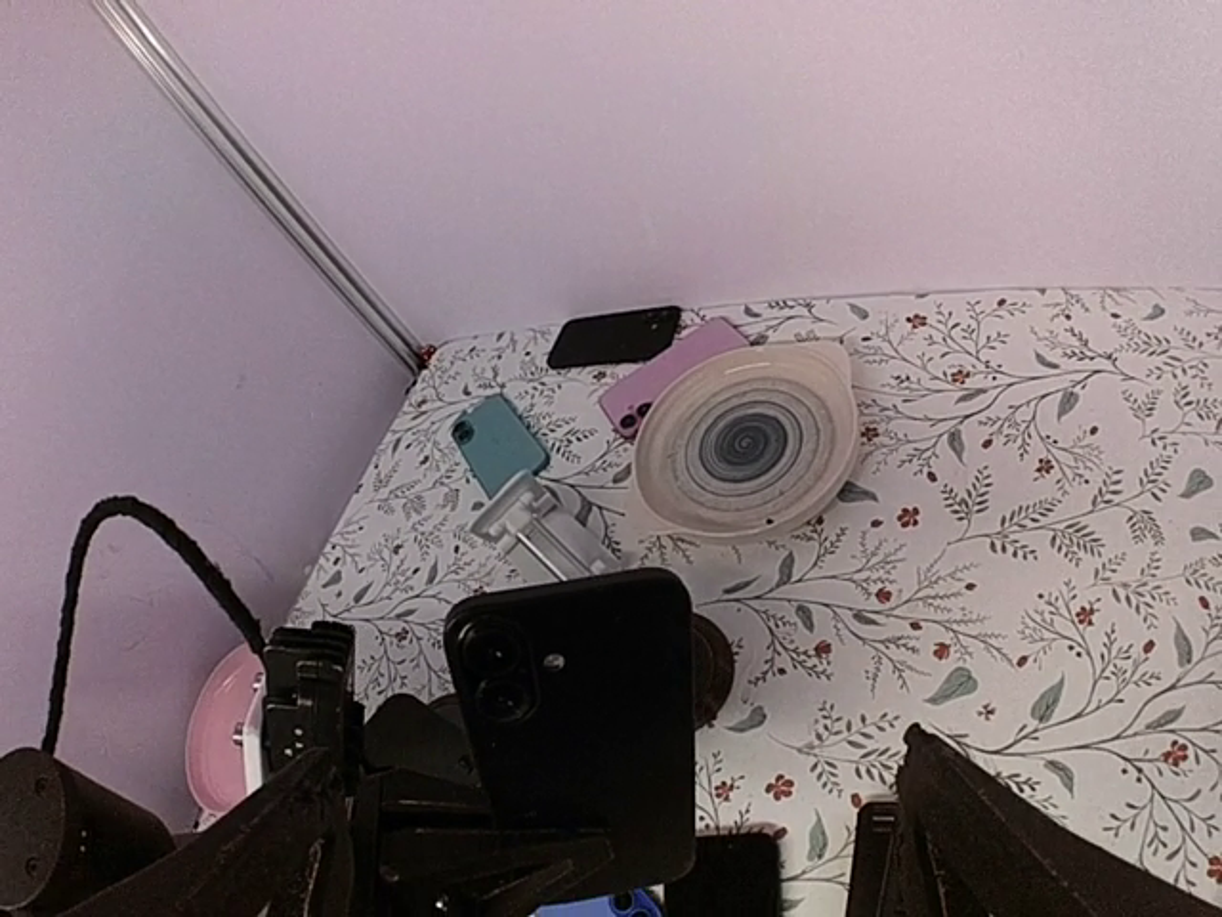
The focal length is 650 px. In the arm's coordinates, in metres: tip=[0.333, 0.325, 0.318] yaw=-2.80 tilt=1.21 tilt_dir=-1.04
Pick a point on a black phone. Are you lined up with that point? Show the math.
Black phone: at (569, 673)
Where the gripper would land if lowered straight down: (858, 866)
Gap right in the picture ≈ -0.044 m
Gap up in the picture ≈ 0.050 m
Picture right, in the arm's axes = (cos(yaw), sin(yaw)) = (cos(-2.80), sin(-2.80)) = (-0.942, -0.335)
Picture up, in the arm's axes = (-sin(yaw), cos(yaw)) = (0.335, -0.942)
Move = gap right · picture right + gap up · picture up = -0.044 · (-0.942, -0.335) + 0.050 · (0.335, -0.942) = (0.058, -0.032) m
Target = tip + move = (0.333, 0.325) + (0.058, -0.032) = (0.391, 0.293) m
Distance to move = √(0.058² + (-0.032)²) = 0.066 m
Lined up (within 0.02 m)? 0.066 ≥ 0.02, so no
